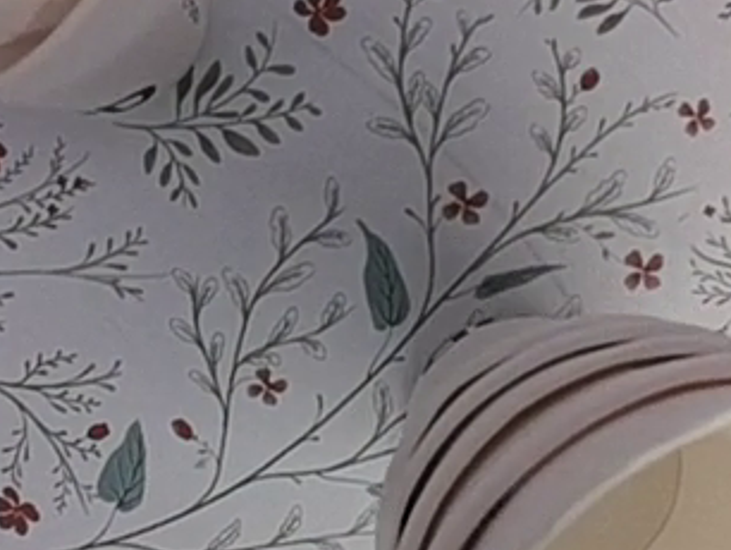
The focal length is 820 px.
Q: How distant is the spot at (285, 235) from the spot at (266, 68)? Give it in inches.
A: Looks like 2 in.
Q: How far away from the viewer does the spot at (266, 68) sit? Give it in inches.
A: Looks like 10 in.
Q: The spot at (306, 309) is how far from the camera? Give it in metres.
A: About 0.26 m from the camera.
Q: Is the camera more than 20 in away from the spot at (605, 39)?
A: no
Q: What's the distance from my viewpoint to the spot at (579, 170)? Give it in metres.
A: It's about 0.25 m away.
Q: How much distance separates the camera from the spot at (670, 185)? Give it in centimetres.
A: I'd say 25 cm.
